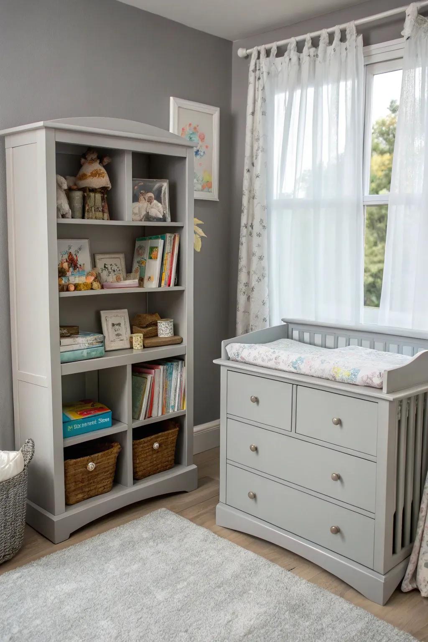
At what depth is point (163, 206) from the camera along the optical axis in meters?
2.77

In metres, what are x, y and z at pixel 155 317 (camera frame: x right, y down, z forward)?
(-0.29, -0.02, 2.89)

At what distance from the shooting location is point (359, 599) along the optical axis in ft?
6.64

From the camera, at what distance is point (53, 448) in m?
2.36

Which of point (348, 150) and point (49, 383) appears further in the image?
point (348, 150)

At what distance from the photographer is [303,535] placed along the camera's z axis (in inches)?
88.9

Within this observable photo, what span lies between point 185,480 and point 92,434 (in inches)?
24.7

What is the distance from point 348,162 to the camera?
283cm

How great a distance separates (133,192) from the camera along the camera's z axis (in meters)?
2.72

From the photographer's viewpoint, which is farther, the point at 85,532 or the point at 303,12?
the point at 303,12

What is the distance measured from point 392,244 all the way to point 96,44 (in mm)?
1696

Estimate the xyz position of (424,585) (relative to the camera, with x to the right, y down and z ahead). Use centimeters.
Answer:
(74, 94, 202)

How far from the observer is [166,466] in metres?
2.88

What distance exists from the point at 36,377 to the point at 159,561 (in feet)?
2.94

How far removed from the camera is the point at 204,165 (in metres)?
3.32

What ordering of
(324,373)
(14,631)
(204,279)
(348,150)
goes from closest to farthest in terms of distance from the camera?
(14,631), (324,373), (348,150), (204,279)

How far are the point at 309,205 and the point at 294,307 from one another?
0.55 m

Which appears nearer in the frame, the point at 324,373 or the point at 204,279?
the point at 324,373

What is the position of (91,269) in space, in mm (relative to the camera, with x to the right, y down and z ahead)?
(-575, -241, 2686)

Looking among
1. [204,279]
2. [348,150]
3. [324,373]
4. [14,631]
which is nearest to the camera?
[14,631]

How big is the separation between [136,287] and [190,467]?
971 mm

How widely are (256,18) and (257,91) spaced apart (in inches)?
14.2

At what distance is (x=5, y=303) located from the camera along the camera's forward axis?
8.21ft
